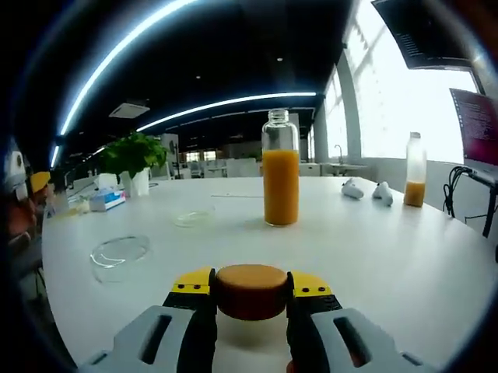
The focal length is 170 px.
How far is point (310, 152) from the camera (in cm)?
517.5
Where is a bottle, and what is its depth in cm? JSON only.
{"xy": [281, 137], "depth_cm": 26.4}
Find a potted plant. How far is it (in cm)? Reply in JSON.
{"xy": [128, 158], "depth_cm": 54.0}
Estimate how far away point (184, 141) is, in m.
5.05
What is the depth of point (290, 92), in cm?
348.7
